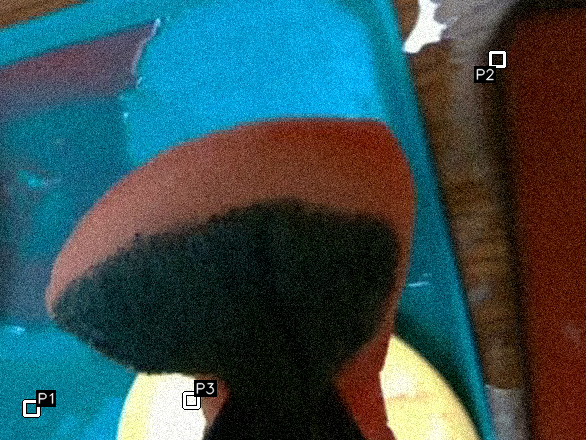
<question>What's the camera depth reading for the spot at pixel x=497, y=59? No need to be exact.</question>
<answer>Around 29cm</answer>
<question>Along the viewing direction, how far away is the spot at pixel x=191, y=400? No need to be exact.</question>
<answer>Around 35cm</answer>
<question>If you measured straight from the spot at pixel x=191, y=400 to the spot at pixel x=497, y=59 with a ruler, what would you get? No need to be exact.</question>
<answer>Around 23cm</answer>
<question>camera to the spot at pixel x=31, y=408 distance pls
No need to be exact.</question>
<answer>Around 38cm</answer>
